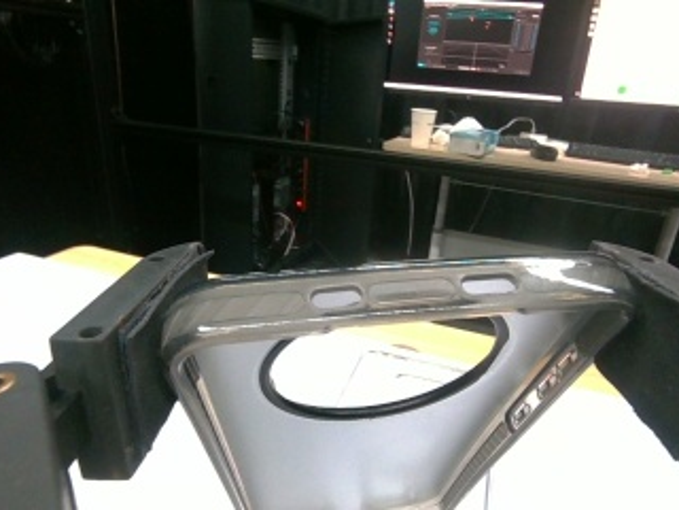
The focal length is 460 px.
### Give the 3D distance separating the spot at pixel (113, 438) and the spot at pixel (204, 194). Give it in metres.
Straight line: 1.644 metres.

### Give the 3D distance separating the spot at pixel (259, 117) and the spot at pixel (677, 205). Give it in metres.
Straight line: 1.609 metres.

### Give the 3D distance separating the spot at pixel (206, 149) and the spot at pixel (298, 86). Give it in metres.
Straight line: 0.747 metres.

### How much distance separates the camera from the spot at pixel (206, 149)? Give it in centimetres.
The camera is 159.2 centimetres from the spot at pixel (206, 149).

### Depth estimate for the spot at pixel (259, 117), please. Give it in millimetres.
Around 2049 millimetres.

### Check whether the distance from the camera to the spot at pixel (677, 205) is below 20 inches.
No.

